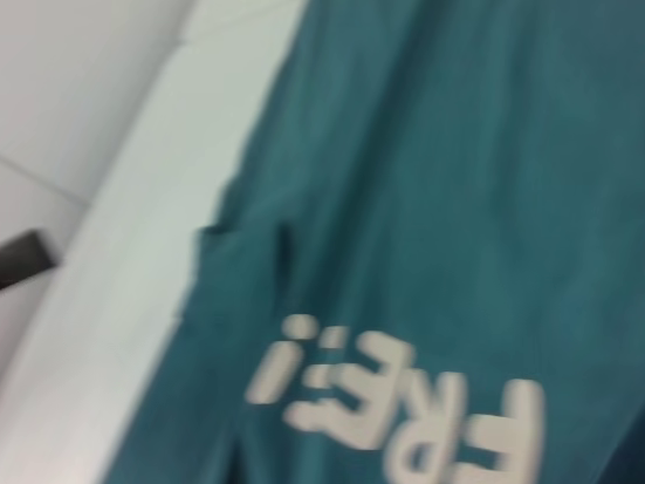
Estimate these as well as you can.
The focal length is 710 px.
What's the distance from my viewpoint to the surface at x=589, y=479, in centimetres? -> 23.4
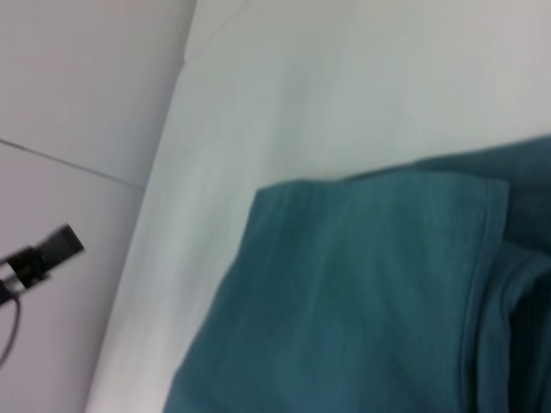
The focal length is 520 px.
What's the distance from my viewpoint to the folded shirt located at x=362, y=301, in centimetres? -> 27.7
